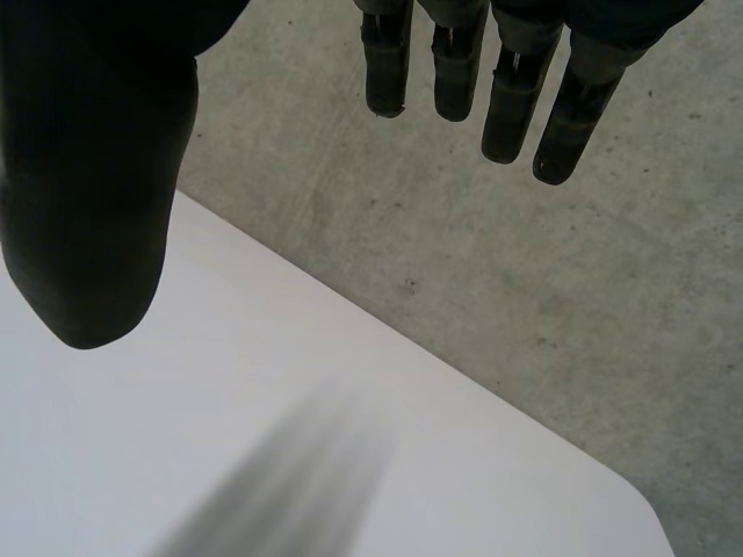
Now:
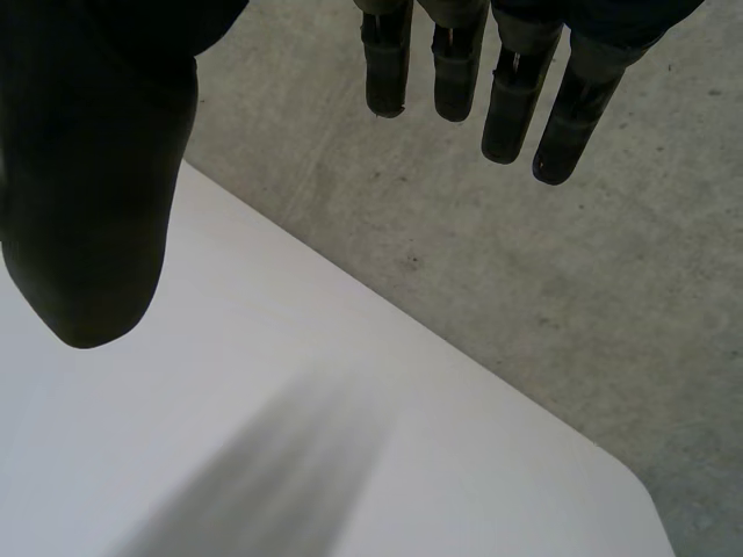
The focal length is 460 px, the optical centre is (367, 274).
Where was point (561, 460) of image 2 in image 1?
[564, 479]
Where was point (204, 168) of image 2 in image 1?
[202, 199]
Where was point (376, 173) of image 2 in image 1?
[372, 200]
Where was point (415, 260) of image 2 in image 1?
[412, 284]
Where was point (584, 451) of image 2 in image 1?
[587, 469]
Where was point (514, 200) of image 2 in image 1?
[507, 223]
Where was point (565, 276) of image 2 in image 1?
[561, 296]
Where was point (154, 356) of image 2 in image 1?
[161, 394]
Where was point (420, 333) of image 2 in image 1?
[420, 356]
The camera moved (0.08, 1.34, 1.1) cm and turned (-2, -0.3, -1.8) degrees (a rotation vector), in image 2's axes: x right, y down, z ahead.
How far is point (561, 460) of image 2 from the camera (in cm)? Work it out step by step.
In image 1: (564, 479)
Lens distortion: small
With the camera's turn undone = (564, 479) rotated by (2, 0.3, 1.8) degrees = (558, 466)
Disparity in y = 466 - 460 = 6 px, too small to triangulate
Depth by eye ≈ 55.4 cm
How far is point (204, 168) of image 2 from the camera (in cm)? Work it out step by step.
In image 1: (202, 199)
Lens distortion: small
With the camera's turn undone = (202, 199) rotated by (2, 0.3, 1.8) degrees = (206, 177)
Disparity in y = 177 - 168 = 9 px, too small to triangulate
Depth by eye ≈ 75.3 cm
